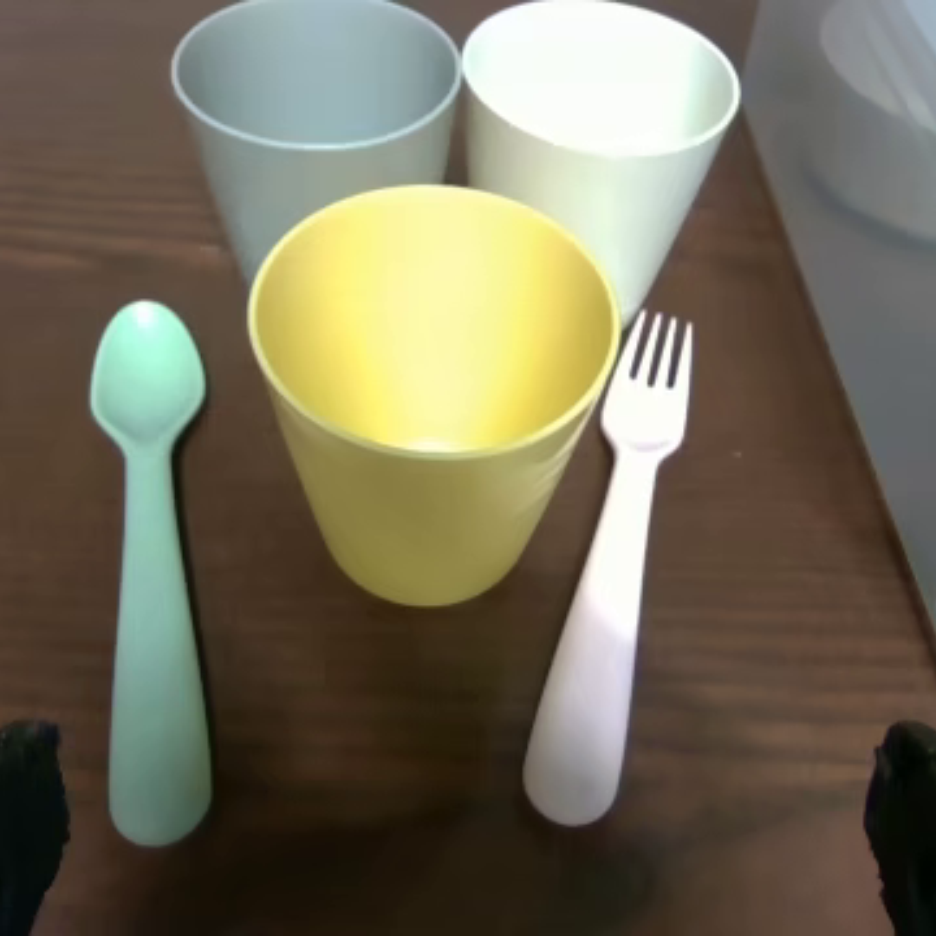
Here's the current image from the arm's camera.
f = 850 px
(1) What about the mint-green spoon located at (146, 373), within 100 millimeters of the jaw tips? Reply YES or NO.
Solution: NO.
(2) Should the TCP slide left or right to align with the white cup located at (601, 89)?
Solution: right
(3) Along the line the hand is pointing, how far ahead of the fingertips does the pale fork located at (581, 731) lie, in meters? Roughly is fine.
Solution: 0.08
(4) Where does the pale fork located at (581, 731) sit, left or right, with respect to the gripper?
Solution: right
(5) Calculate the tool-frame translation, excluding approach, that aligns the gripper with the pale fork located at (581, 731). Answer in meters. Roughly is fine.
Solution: right: 0.03 and down: 0.07
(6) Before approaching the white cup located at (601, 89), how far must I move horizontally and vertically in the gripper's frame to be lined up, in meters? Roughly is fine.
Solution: right: 0.05 and up: 0.06
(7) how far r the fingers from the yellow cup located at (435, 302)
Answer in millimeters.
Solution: 135
